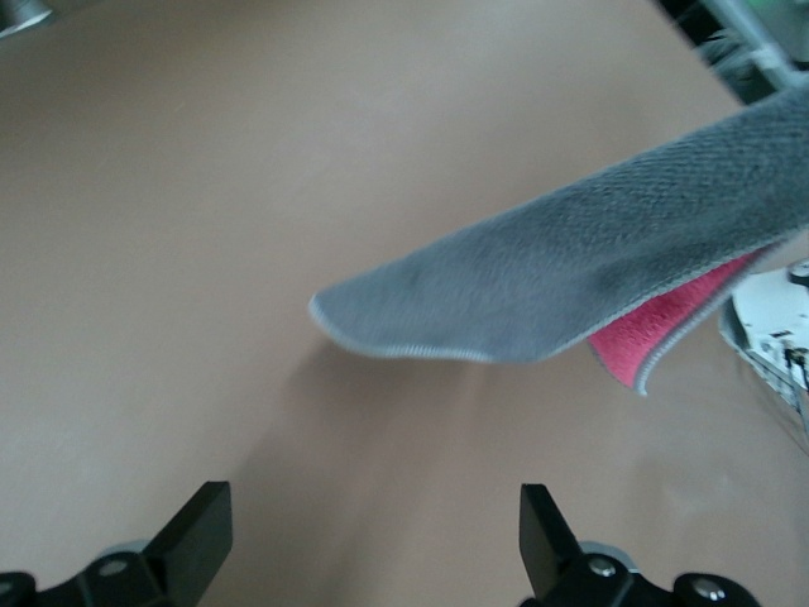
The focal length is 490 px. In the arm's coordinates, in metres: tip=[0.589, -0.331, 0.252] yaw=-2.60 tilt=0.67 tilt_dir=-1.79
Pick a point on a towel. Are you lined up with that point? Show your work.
Towel: pixel (515, 287)
Spot straight below the gripper: (246, 500)
Offset right in the picture ≈ 0.082 m
Offset up in the picture ≈ 0.098 m
Picture right, in the arm's axes = (cos(yaw), sin(yaw)) = (cos(-2.60), sin(-2.60)) = (-0.857, -0.516)
Picture up, in the arm's axes = (-sin(yaw), cos(yaw)) = (0.516, -0.857)
Move = offset right · picture right + offset up · picture up = 0.082 · (-0.857, -0.516) + 0.098 · (0.516, -0.857) = (-0.020, -0.126) m
New position = tip + move = (0.589, -0.331) + (-0.020, -0.126) = (0.569, -0.457) m
Length of the move = √((-0.020)² + (-0.126)²) = 0.128 m
Lined up (within 0.02 m)? 0.128 ≥ 0.02, so no
